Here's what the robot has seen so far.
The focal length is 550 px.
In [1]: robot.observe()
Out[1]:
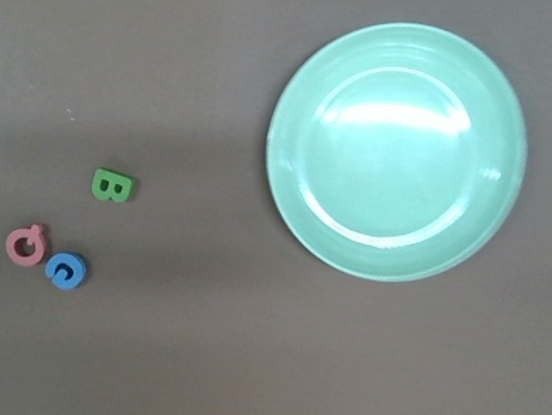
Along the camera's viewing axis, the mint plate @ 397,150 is 44.3cm out.
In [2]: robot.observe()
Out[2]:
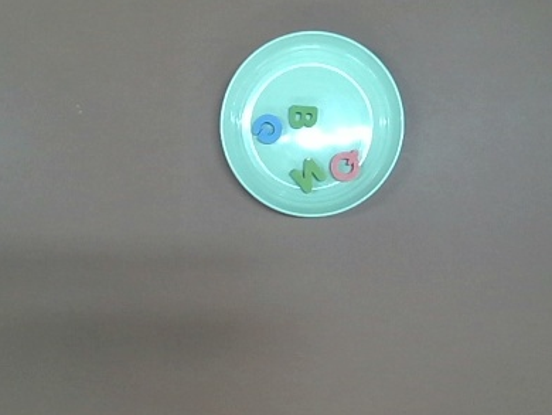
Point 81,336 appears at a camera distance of 63.4cm.
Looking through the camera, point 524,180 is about 61.9cm away.
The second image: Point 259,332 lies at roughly 63.1cm from the camera.
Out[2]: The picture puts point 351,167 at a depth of 61.3cm.
